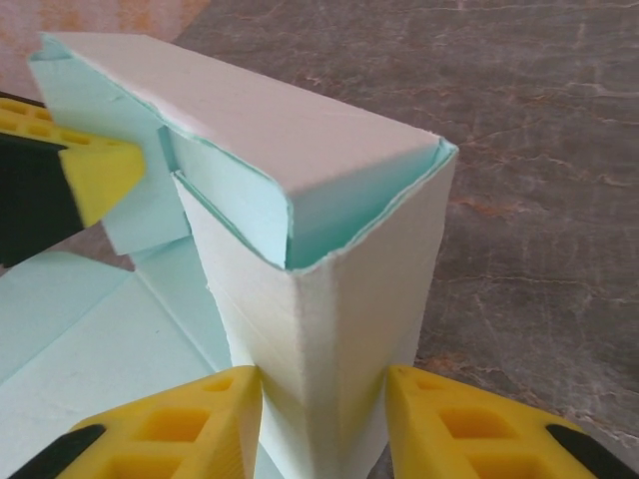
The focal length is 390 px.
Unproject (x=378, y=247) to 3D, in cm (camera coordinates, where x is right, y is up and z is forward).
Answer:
(1.0, -0.2, 7.0)

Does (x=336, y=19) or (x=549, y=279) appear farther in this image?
(x=336, y=19)

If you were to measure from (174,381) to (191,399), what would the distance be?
0.132m

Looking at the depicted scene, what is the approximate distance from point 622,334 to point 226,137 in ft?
0.686

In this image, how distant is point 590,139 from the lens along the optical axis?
234 millimetres

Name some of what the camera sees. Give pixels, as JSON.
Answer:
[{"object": "box", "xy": [232, 188]}]

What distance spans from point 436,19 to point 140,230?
0.981 ft

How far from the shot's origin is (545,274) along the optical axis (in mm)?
213

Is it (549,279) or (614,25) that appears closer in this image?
(549,279)

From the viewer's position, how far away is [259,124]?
8.1 centimetres

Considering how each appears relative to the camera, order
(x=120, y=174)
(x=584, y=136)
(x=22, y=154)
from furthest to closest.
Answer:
(x=584, y=136) → (x=120, y=174) → (x=22, y=154)

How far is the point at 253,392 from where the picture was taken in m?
0.082

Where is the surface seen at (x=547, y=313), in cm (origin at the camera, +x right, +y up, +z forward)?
(11.8, -4.1, 20.5)

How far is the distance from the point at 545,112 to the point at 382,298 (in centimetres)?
23.9

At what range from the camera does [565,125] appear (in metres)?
0.244

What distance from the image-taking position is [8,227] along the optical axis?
150mm

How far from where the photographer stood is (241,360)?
107 mm

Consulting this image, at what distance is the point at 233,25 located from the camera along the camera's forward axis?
1.603ft
